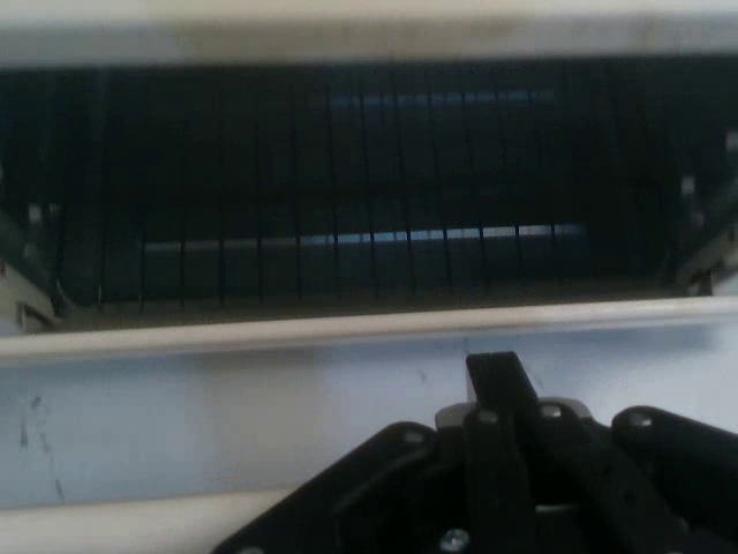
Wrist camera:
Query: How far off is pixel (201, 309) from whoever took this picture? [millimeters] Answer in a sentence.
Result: Pixel (201, 309) appears at a camera distance of 421 mm.
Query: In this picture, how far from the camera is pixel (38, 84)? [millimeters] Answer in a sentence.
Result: Measured from the camera, pixel (38, 84) is 198 mm away.
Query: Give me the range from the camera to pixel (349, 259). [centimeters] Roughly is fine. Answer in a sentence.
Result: The z-distance from the camera to pixel (349, 259) is 43 cm.
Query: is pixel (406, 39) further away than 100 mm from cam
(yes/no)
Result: Yes
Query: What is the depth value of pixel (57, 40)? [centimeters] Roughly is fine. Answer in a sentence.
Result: The distance from the camera to pixel (57, 40) is 18 cm.
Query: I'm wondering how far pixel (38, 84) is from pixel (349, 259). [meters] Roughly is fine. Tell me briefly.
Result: Straight-line distance, pixel (349, 259) to pixel (38, 84): 0.25 m.
